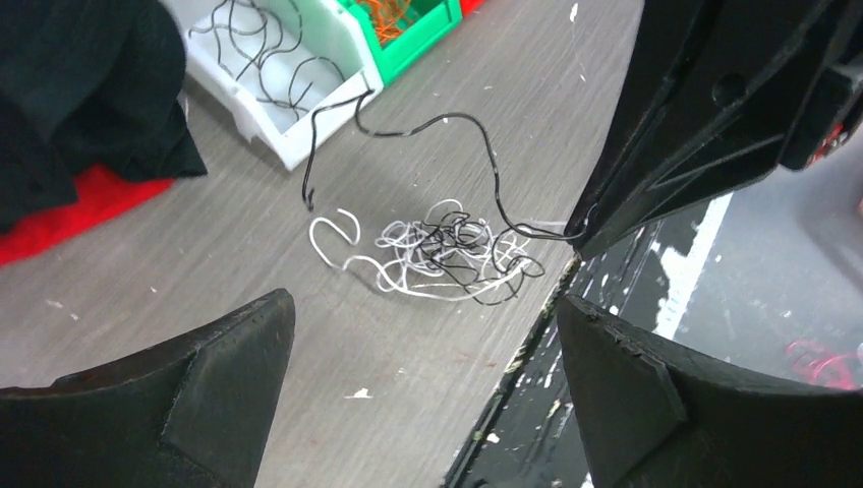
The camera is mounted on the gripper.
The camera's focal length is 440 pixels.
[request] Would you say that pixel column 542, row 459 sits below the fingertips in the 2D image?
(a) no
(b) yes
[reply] (b)
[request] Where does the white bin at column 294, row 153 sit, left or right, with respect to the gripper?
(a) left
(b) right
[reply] (a)
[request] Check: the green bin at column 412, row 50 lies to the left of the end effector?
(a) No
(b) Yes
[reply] (b)
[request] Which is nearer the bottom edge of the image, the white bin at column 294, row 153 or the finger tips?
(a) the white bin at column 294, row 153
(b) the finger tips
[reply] (b)
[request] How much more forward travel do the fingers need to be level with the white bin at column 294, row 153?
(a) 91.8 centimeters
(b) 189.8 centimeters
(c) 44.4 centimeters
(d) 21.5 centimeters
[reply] (d)
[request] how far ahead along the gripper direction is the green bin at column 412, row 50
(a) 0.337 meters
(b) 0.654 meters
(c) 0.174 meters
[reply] (a)
